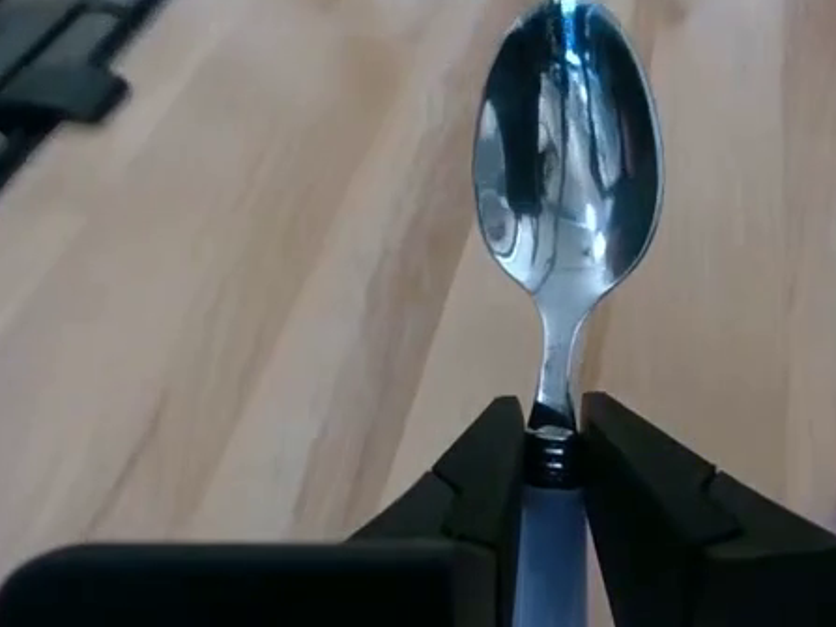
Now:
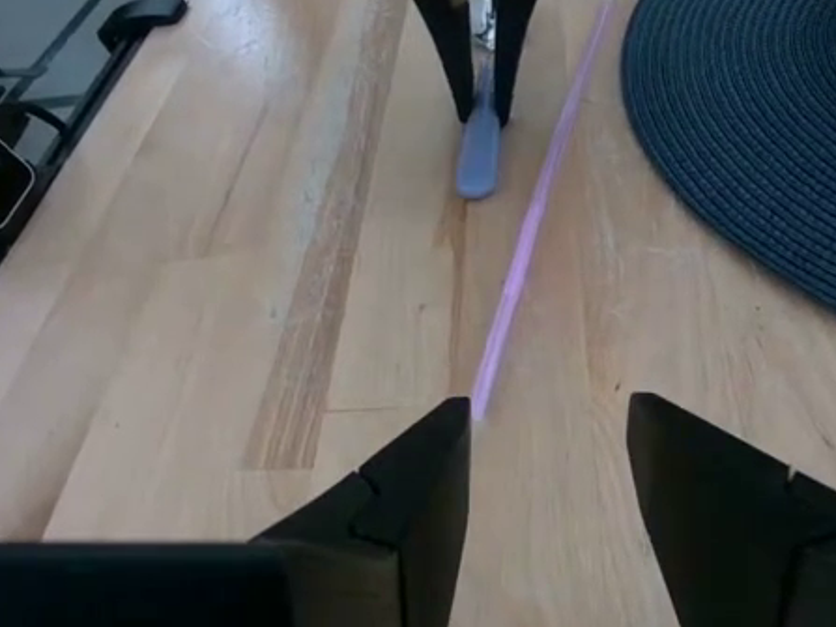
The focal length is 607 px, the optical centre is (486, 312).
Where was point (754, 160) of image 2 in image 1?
out of view
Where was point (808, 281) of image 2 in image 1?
out of view
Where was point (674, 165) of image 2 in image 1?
out of view
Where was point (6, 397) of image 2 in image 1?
out of view
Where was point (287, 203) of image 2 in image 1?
out of view
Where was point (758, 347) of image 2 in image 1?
out of view
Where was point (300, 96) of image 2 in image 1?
[219, 393]
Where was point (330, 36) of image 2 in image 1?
[319, 231]
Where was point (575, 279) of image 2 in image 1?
out of view
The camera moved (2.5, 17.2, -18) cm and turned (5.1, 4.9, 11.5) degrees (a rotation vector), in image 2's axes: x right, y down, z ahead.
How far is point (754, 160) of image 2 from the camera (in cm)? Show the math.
Same point in image 1: out of view, so can't triangulate
Depth by eye ≈ 25.1 cm
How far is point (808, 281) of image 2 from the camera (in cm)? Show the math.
Same point in image 1: out of view, so can't triangulate
Depth by eye ≈ 21.4 cm
